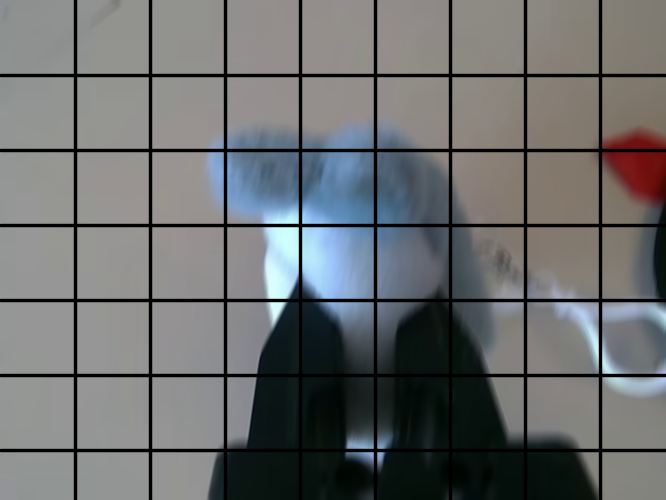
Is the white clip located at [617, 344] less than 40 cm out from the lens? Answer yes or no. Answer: Yes.
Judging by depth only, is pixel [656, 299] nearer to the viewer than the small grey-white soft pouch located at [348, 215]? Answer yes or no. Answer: No.
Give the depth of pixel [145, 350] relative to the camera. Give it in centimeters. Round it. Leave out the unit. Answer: 19
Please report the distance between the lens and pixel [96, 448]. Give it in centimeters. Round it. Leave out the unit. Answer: 17
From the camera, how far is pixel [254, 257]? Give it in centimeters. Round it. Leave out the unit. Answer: 20
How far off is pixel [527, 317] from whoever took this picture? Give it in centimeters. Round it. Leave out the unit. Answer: 18
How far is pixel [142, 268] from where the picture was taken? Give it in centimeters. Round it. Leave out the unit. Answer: 21
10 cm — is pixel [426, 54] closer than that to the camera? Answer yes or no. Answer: No.
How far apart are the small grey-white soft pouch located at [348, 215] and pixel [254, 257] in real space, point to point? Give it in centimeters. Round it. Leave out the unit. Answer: 12
